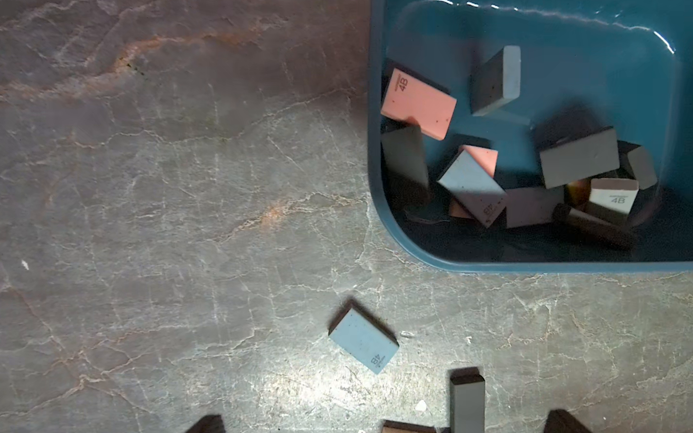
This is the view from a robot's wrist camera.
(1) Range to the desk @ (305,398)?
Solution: It's about 22.8 cm away.
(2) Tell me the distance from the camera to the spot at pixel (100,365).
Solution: 22.0 cm, roughly.
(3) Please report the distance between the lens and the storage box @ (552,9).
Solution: Around 20.9 cm.
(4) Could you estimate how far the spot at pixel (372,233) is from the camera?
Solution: Estimated at 22.3 cm.
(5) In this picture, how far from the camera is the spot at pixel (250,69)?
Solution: 21.2 cm.
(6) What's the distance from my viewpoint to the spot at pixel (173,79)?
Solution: Estimated at 21.1 cm.
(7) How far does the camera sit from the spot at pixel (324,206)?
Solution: Close to 22.0 cm.
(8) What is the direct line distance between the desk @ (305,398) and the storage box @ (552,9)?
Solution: 29.6 cm
